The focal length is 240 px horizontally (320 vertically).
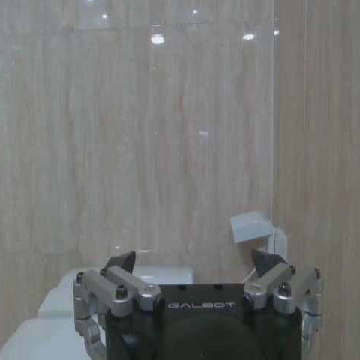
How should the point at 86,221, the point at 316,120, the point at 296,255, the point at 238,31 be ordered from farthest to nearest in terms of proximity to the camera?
the point at 86,221
the point at 238,31
the point at 296,255
the point at 316,120

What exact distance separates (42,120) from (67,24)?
0.27 meters

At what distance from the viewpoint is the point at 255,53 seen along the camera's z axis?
782 millimetres

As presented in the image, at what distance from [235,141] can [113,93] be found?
1.407 ft

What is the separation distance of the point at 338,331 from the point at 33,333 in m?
0.62

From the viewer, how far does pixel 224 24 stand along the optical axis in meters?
0.79

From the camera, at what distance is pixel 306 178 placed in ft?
1.79

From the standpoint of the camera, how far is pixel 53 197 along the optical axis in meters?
0.88

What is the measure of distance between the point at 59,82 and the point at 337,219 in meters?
0.88

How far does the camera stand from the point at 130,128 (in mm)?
834

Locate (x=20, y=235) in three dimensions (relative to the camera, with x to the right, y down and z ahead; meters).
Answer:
(-0.585, 0.153, 0.898)

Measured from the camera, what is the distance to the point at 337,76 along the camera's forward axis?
0.43m

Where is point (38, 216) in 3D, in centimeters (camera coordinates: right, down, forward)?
(-51.1, 9.8, 88.8)

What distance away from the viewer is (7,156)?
89.2cm

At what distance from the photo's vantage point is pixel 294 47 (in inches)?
24.40

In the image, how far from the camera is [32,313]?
35.52 inches

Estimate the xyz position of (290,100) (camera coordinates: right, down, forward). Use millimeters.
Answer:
(294, -158, 643)

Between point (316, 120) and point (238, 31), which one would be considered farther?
point (238, 31)

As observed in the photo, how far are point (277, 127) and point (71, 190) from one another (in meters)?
0.71

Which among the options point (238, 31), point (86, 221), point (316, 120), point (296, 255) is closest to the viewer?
point (316, 120)

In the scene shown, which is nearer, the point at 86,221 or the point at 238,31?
the point at 238,31

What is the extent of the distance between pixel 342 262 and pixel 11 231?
1022 mm

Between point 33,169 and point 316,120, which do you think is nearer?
point 316,120
